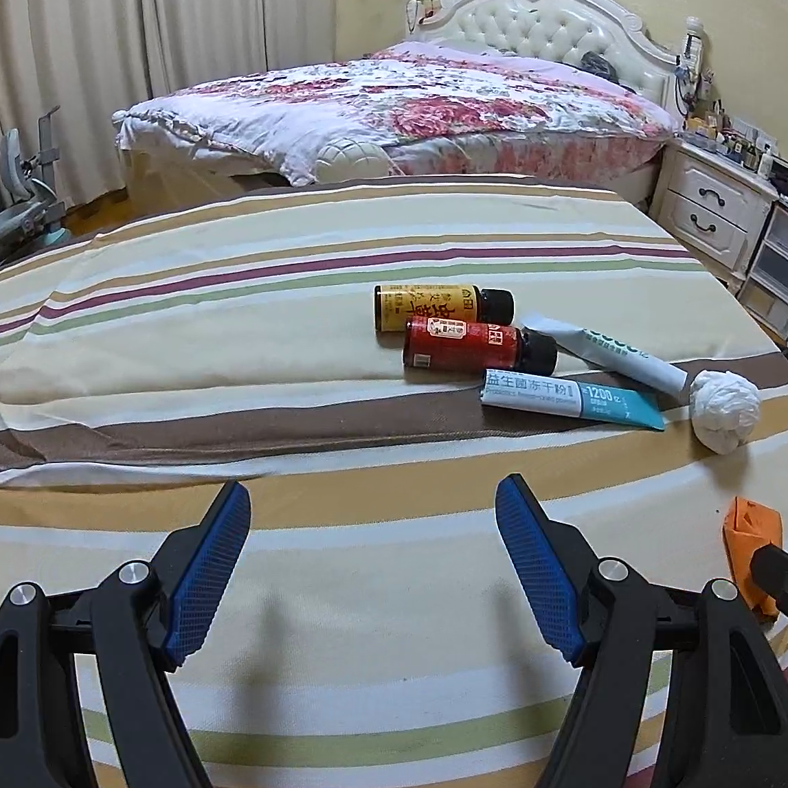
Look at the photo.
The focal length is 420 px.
Query: How wide is the red-labelled bottle @ (475, 345), so I know how far to open the claw in mm? Don't use digits.
Result: Twenty-four millimetres
Query: Could you estimate how far the red-labelled bottle @ (475, 345) is from the camera in mm? Don't use digits.
Result: One hundred eighty-two millimetres
Query: Depth of the pale tube from the viewer in mm? Don't use digits.
Result: One hundred eighty-eight millimetres
Query: What's the depth of the yellow-labelled bottle @ (438, 308) in this frame in mm? Don't use digits.
Result: Two hundred three millimetres
